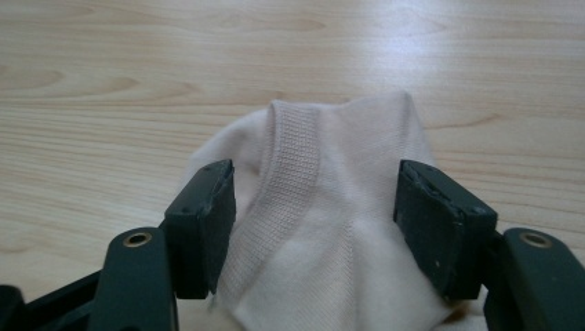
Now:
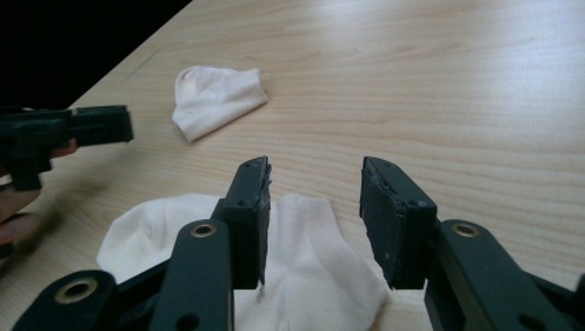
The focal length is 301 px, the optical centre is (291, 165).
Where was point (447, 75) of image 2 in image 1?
[154, 151]
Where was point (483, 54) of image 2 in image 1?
[215, 115]
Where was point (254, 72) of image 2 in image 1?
out of view
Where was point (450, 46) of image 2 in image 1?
[181, 90]
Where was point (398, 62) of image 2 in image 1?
[101, 113]
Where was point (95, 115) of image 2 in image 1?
moved
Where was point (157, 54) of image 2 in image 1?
out of view
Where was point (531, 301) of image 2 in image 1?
on the gripper
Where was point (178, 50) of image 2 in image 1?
out of view
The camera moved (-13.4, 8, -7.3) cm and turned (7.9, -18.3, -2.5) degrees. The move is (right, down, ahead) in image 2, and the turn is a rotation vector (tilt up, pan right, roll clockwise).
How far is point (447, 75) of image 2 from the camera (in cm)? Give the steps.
Same point in image 1: (154, 151)
Lens distortion: small
Corrected for the turn = (154, 151) rotated by (-7.9, 18.3, 2.5) degrees = (258, 189)
Disparity in x = 258 - 447 = -189 px
Pixels from centre = 258 - 291 = -33 px
Depth = (focal length * move right - pixels from centre * move ahead) / disparity = (301 * (-13.4) - (-33) * (-7.3)) / (-189) = (-4033.4 - 240.9) / (-189) = -4274.3 / (-189) = 22.6 cm
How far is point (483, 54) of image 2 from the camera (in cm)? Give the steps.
Same point in image 1: (215, 115)
Lens distortion: small
Corrected for the turn = (215, 115) rotated by (-7.9, 18.3, 2.5) degrees = (314, 157)
Disparity in x = 314 - 483 = -169 px
Pixels from centre = 314 - 291 = 23 px
Depth = (focal length * move right - pixels from centre * move ahead) / disparity = (301 * (-13.4) - 23 * (-7.3)) / (-169) = (-4033.4 - (-167.9)) / (-169) = -3865.5 / (-169) = 22.9 cm
